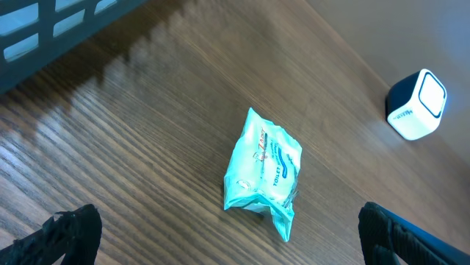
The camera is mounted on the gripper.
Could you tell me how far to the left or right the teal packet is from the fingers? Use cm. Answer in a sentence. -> Seen from the wrist camera, the teal packet is offset from the fingertips by 2.2 cm right.
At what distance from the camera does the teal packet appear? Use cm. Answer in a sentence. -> From the lens, the teal packet is about 21.1 cm away.
